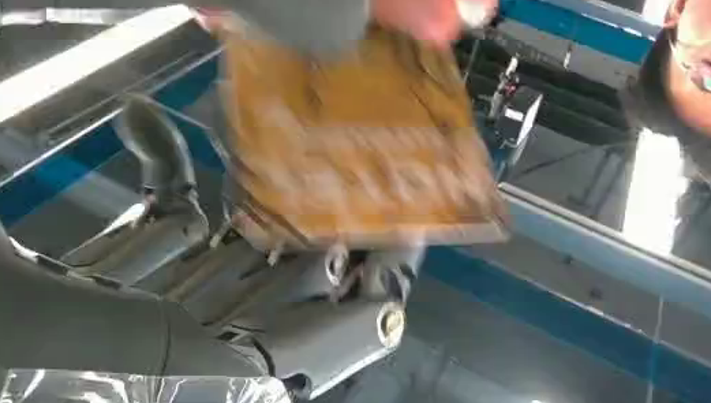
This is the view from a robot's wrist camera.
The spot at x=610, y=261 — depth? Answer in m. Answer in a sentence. The range from the camera to the spot at x=610, y=261 is 2.46 meters.
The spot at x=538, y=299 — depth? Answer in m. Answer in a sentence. The range from the camera to the spot at x=538, y=299 is 2.32 meters.
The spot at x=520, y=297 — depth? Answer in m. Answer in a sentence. The range from the camera to the spot at x=520, y=297 is 2.35 meters.
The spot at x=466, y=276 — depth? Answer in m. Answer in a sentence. The range from the camera to the spot at x=466, y=276 is 2.42 meters.
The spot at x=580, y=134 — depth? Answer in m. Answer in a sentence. The range from the camera to the spot at x=580, y=134 is 3.64 meters.
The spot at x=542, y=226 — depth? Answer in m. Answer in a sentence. The range from the camera to the spot at x=542, y=226 is 2.53 meters.
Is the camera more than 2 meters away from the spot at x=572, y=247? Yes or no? yes
